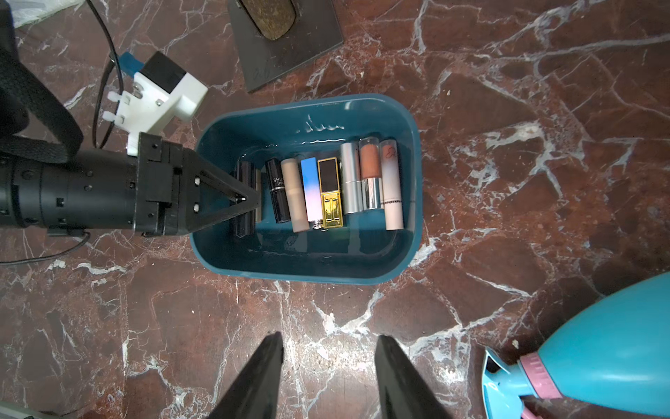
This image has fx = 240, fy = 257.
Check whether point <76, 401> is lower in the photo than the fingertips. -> Yes.
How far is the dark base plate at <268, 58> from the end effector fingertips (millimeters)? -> 347 millimeters.
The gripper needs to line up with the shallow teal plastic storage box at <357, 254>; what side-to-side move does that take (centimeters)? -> 3.3 centimeters right.
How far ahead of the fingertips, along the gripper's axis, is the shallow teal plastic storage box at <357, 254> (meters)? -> 0.161 meters.
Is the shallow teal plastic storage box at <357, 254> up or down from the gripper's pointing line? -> Down.
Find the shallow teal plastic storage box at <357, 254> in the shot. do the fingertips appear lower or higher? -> Lower.
